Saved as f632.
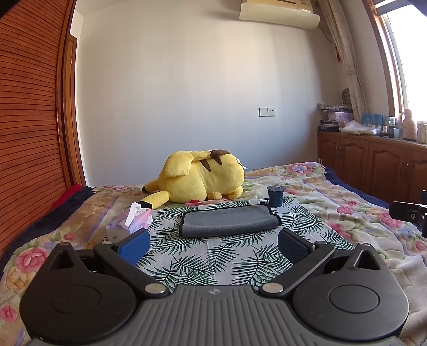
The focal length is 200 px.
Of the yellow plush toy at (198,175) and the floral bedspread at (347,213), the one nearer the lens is the floral bedspread.
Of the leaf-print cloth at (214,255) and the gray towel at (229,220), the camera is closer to the leaf-print cloth.
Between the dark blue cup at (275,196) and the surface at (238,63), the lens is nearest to the dark blue cup at (275,196).
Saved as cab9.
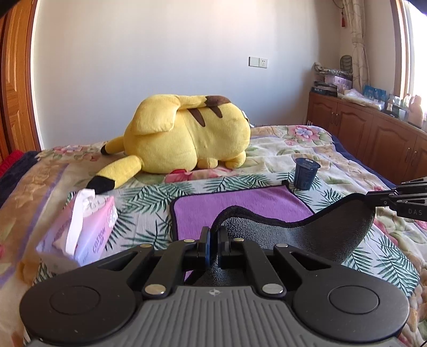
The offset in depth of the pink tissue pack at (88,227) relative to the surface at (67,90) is -840 mm.
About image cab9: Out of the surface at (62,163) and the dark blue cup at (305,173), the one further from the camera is the surface at (62,163).
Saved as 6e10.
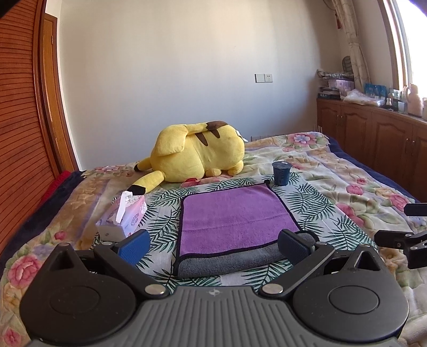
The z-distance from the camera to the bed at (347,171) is 699 mm.
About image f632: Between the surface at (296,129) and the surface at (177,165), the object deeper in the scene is the surface at (296,129).
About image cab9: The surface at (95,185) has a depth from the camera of 390 mm.
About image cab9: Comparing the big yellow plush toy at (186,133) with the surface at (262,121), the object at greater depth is the surface at (262,121).
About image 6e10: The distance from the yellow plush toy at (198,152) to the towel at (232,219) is 351 mm.
